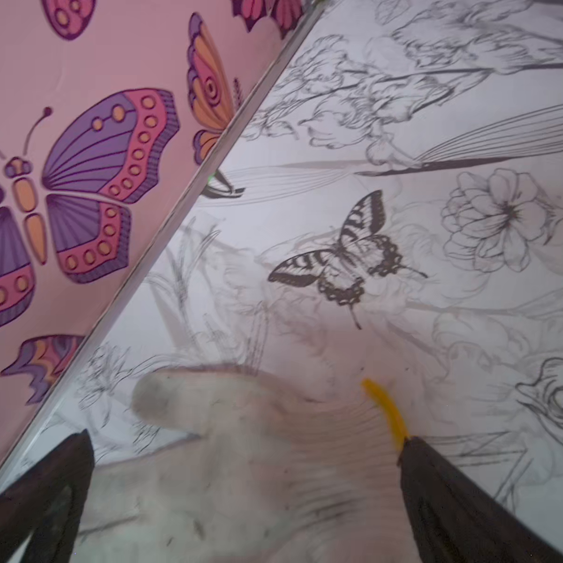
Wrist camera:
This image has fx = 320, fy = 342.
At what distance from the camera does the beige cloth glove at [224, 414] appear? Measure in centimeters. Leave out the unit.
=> 17.7
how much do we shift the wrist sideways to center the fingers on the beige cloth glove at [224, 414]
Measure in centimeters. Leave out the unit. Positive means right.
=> -1.2
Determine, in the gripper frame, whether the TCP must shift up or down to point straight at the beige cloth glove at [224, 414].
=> down
